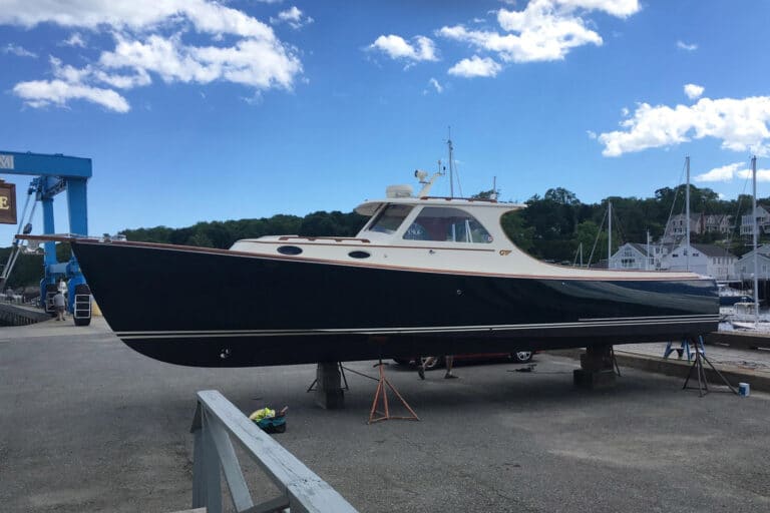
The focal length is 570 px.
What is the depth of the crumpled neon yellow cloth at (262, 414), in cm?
622.7
